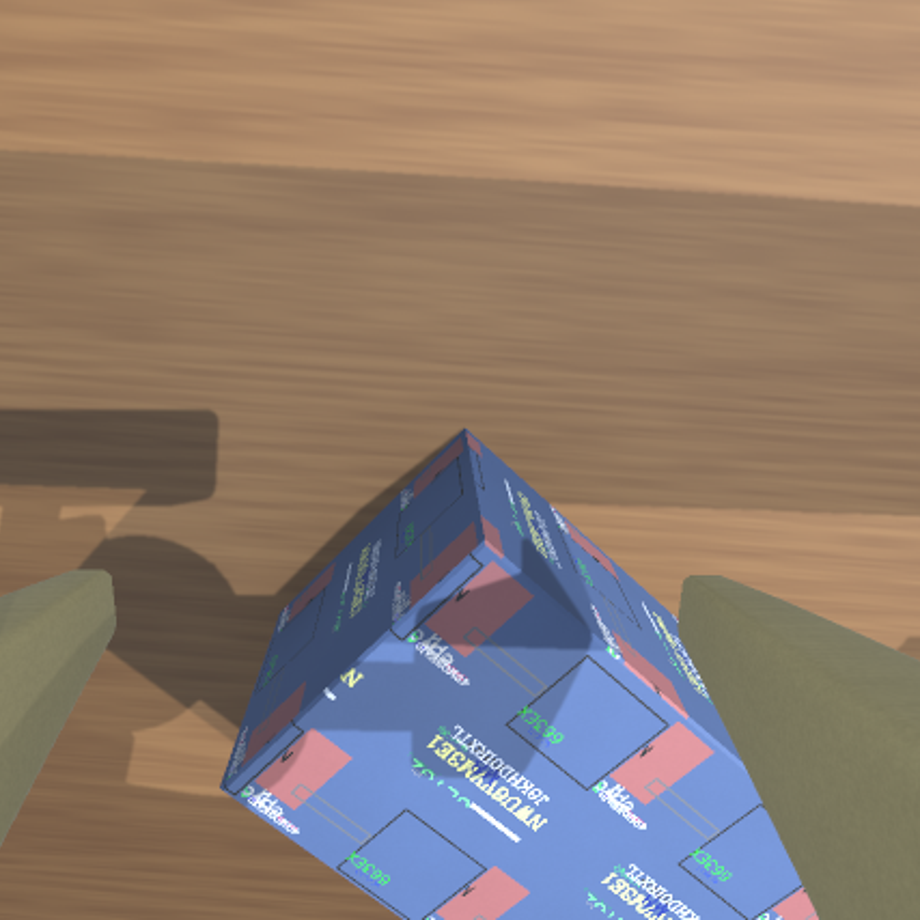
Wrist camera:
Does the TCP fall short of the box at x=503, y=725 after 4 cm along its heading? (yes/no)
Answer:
No.
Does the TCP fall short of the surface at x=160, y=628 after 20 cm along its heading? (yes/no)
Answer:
No.
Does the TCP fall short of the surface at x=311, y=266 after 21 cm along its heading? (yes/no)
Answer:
No.
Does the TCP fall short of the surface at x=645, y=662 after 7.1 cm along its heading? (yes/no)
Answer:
No.
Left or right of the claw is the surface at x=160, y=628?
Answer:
Left.
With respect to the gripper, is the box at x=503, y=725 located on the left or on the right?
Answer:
Right.
